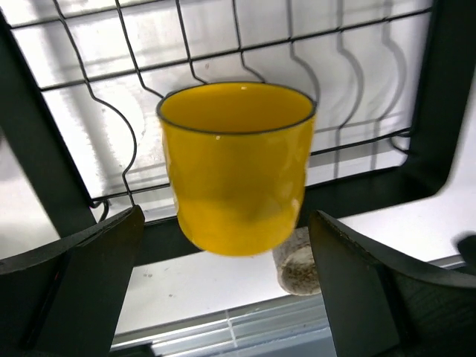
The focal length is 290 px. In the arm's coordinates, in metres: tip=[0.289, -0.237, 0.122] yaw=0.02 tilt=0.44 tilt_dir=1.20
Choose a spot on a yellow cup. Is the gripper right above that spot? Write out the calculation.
Yellow cup: at (239, 137)
Going straight down, the gripper lands at: (224, 210)
Error right in the picture ~ 0.007 m
Error up in the picture ~ 0.041 m
Picture right, in the arm's axes = (cos(yaw), sin(yaw)) = (cos(0.02), sin(0.02)) = (1.000, 0.020)
Picture up, in the arm's axes = (-sin(yaw), cos(yaw)) = (-0.020, 1.000)
Move = error right * picture right + error up * picture up = 0.007 * (1.000, 0.020) + 0.041 * (-0.020, 1.000) = (0.006, 0.041) m
Target = tip + move = (0.289, -0.237) + (0.006, 0.041) = (0.295, -0.196) m
Distance to move = sqrt(0.006**2 + 0.041**2) = 0.041 m
Lined up (within 0.02 m)? 0.041 >= 0.02, so no
